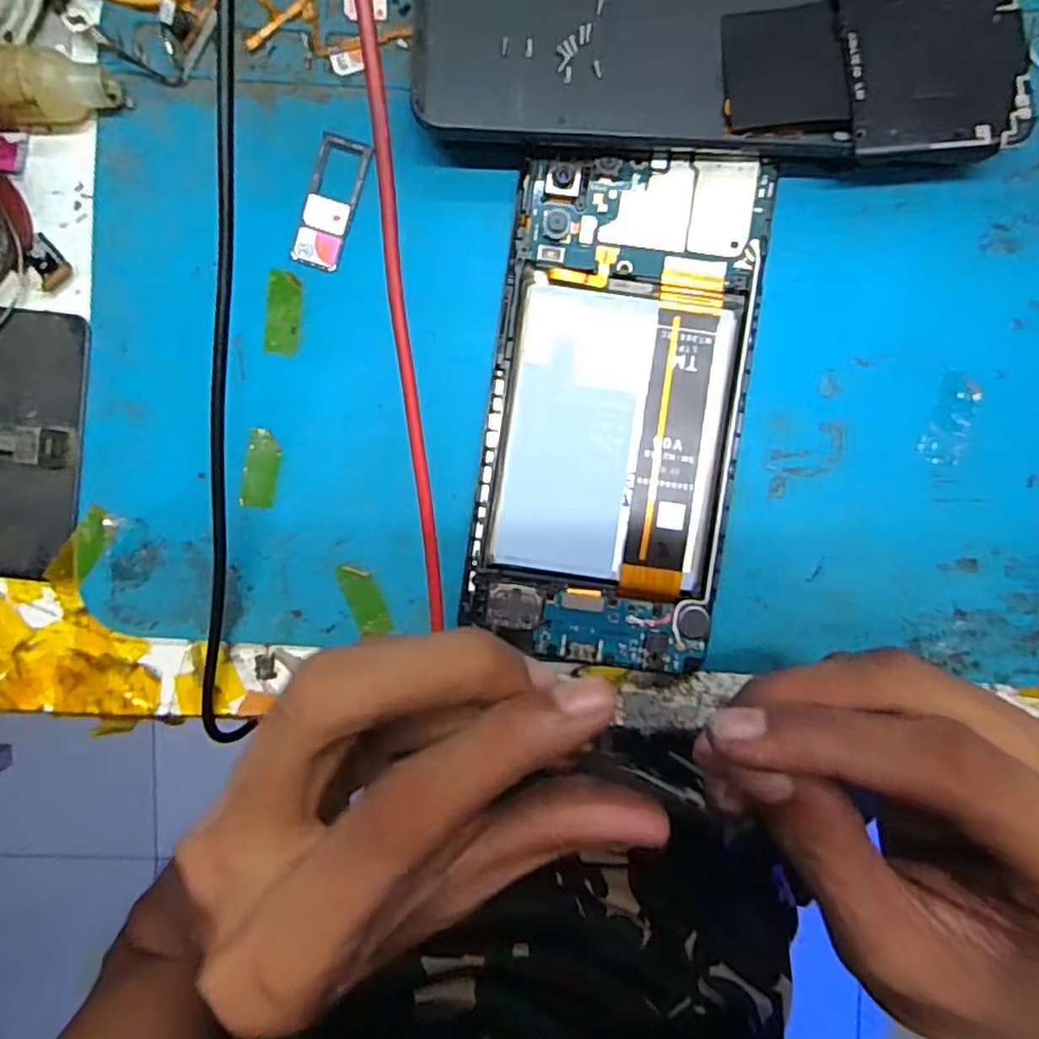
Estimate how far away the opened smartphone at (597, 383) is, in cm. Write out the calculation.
Edge pixels: (652, 156), (578, 662)
True span across the view ≈ 14.7 cm
Span in the image = √((652 - 578)² + (662 - 156)²) = 511 px
Focal length ≈ 640 px
Distance = focal length · true span / span in the image = 640 · 14.7 / 511 = 18.4 cm
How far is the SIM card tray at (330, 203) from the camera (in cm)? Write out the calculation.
Edge pixels: (350, 139), (312, 268)
True span across the view ≈ 3.9 cm
Span in the image = √((350 - 312)² + (268 - 139)²) = 134 px
Distance = focal length · true span / span in the image = 640 · 3.9 / 134 = 18.6 cm
